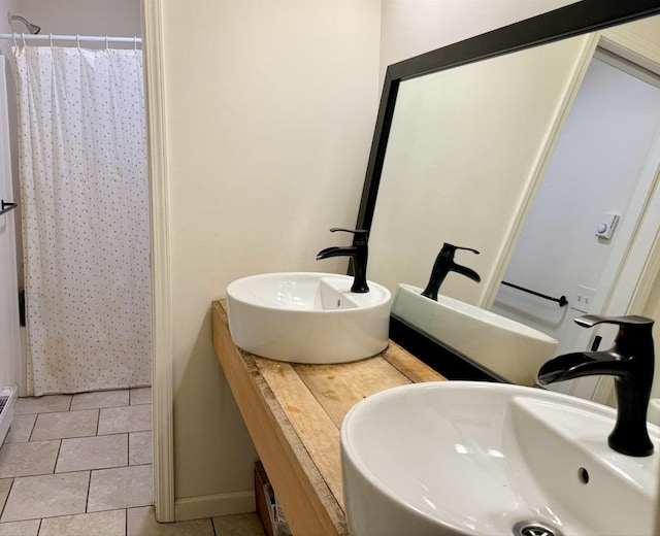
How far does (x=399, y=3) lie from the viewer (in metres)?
1.71

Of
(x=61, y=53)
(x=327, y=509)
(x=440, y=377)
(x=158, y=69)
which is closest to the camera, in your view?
(x=327, y=509)

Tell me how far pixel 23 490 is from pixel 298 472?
66.8 inches

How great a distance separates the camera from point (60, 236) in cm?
270

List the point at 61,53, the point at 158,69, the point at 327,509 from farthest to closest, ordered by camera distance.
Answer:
the point at 61,53
the point at 158,69
the point at 327,509

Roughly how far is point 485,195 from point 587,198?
33cm

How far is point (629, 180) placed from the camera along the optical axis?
0.91m

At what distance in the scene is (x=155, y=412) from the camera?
188cm

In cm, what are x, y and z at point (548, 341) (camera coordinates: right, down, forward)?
(43, 15, 106)

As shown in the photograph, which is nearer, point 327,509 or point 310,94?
point 327,509

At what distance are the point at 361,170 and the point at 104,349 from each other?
1842mm

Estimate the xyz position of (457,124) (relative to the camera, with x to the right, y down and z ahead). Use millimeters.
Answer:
(343, -388, 1433)

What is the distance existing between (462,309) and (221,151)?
93cm

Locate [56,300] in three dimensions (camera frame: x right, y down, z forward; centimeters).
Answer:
(-142, 17, 276)

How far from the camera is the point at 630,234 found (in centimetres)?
91

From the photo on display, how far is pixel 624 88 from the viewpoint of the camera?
0.94 metres

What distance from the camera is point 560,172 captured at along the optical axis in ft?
3.47

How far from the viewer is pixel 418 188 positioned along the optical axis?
5.26 feet

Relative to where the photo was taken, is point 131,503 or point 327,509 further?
point 131,503

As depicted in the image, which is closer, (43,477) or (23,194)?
(43,477)

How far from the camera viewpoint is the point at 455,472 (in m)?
0.83

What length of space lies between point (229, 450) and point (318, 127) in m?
1.23

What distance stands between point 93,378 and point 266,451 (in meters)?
2.09
